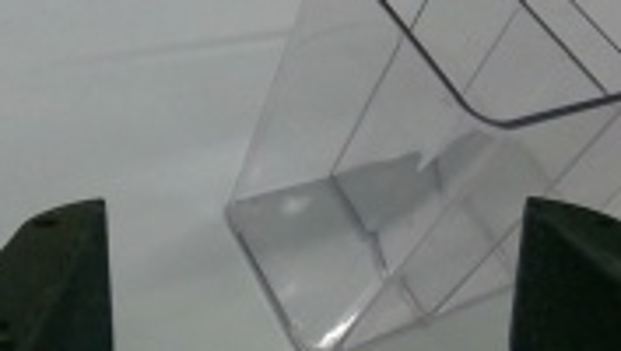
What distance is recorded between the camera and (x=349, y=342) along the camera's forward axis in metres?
0.210

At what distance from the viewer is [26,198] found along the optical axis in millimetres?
216

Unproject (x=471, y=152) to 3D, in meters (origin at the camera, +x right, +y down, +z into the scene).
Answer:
(0.030, -0.004, 0.145)

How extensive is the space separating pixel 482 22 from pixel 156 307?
119 mm

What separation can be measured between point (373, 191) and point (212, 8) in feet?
0.499

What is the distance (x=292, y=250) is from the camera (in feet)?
0.667

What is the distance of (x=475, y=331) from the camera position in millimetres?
237

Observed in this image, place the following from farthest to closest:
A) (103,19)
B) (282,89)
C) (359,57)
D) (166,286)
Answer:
(103,19), (166,286), (282,89), (359,57)

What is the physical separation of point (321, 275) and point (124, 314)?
0.055m

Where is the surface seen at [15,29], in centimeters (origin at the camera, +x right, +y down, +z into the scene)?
(-10.2, -5.0, 25.7)

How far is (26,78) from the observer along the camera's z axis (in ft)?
0.801

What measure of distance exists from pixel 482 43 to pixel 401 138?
74 millimetres

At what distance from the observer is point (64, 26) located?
10.43 inches

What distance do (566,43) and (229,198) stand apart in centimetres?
11.4

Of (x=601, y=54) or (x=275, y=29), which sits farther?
(x=275, y=29)

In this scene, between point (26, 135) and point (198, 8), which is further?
point (198, 8)

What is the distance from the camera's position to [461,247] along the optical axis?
0.609ft

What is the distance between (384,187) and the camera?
0.546 ft

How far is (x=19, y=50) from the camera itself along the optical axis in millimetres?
251

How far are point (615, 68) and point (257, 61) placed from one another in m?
0.121

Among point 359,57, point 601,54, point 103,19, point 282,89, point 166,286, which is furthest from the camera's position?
point 103,19

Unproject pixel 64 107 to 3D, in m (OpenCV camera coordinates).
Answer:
(-0.080, -0.022, 0.242)

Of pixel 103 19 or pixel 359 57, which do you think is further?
pixel 103 19
